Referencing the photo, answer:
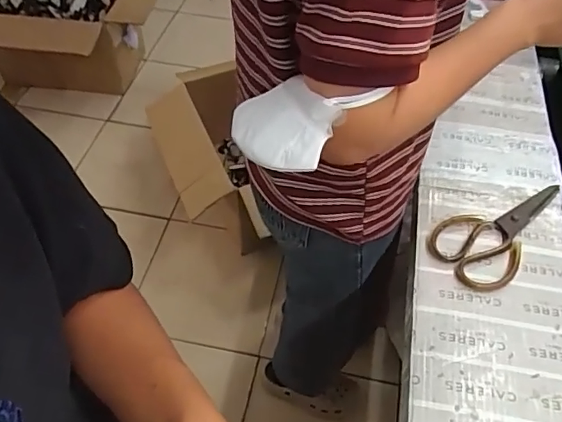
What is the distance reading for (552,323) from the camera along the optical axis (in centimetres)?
56.7

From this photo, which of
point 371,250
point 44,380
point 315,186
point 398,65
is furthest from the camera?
point 371,250

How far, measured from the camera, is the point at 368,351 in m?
1.40

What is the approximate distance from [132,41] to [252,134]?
2002 mm

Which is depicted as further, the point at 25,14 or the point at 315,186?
the point at 25,14

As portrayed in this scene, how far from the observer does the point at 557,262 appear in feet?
2.04

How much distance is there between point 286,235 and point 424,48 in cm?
35.7

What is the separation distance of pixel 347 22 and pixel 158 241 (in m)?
1.53

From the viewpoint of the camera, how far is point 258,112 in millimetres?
464

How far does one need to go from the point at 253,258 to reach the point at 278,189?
1035mm

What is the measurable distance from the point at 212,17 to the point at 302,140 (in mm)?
2516

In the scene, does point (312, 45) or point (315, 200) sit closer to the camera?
point (312, 45)

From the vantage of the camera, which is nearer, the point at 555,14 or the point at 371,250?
the point at 555,14

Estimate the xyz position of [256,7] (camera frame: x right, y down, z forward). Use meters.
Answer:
(-0.021, -0.181, 0.453)

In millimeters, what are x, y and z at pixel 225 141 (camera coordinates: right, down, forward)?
(-208, -261, 1926)

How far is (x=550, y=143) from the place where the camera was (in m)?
0.75

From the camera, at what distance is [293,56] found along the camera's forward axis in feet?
1.50

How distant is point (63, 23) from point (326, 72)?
1.91m

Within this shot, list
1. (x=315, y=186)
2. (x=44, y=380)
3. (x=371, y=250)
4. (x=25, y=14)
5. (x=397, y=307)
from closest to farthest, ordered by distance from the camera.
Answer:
(x=44, y=380) → (x=315, y=186) → (x=371, y=250) → (x=397, y=307) → (x=25, y=14)

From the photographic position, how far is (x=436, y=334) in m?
0.56

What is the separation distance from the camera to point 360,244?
66.6 centimetres

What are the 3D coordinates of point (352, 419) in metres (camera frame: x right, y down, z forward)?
(0.180, 0.524, 1.278)

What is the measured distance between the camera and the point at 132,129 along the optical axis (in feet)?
6.86
